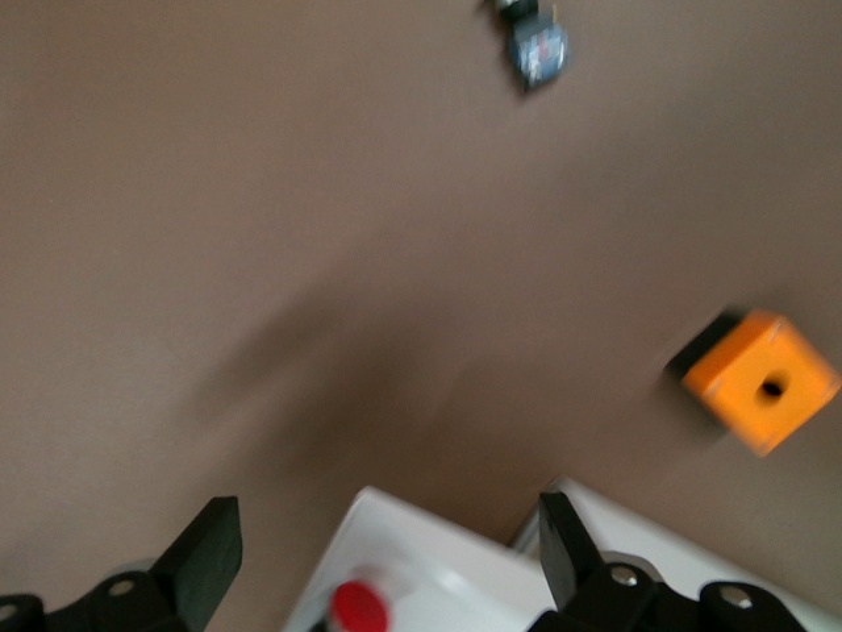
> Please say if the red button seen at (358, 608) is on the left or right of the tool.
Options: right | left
left
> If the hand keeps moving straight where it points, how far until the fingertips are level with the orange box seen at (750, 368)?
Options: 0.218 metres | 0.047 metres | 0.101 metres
0.218 metres
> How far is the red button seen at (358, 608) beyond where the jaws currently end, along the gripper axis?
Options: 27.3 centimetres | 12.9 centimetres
12.9 centimetres
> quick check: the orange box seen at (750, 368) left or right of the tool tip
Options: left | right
right
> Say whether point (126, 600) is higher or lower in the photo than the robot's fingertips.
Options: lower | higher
lower
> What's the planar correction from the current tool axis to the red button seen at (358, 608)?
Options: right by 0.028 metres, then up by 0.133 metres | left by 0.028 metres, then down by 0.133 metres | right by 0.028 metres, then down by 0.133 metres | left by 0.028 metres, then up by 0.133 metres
left by 0.028 metres, then down by 0.133 metres
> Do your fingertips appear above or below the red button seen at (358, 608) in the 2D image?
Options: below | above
above
